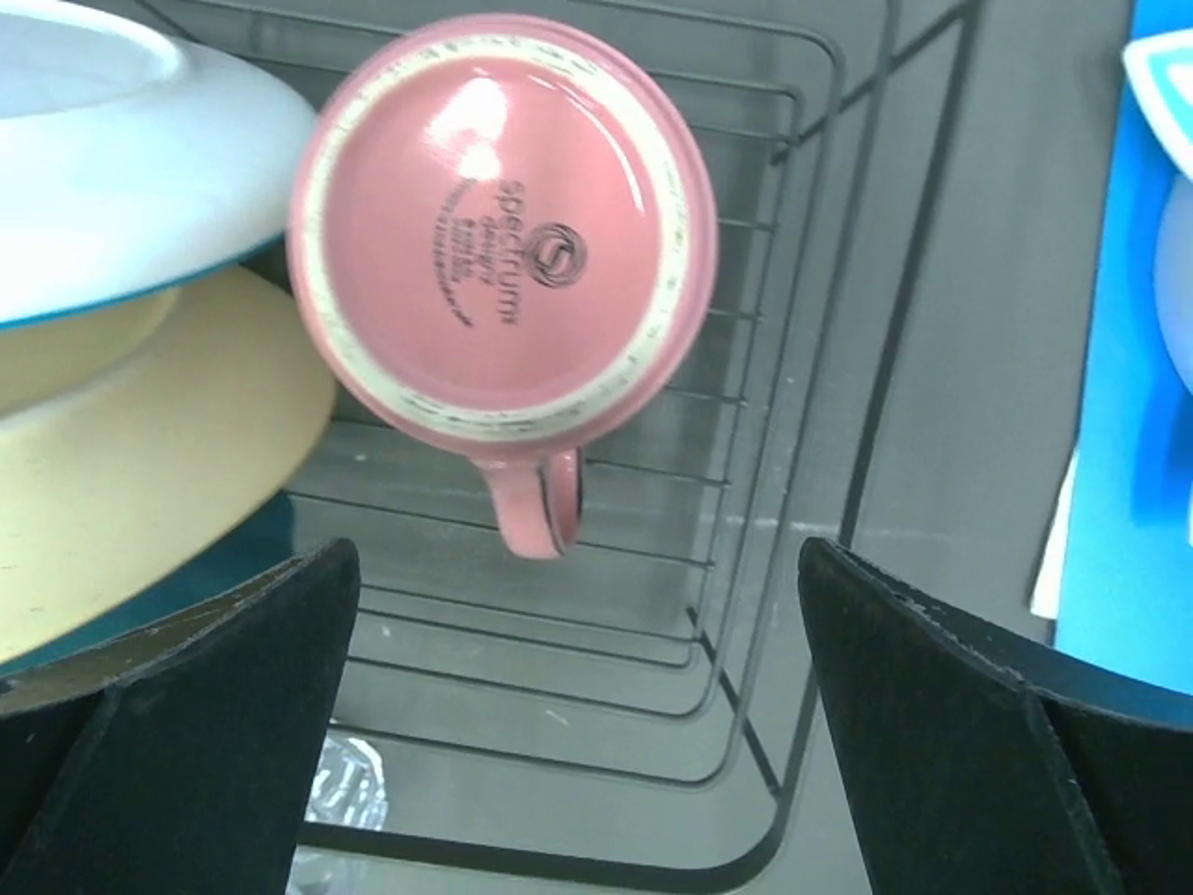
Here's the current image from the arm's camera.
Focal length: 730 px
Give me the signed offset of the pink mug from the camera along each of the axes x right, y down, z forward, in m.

[-0.018, -0.047, 0.140]

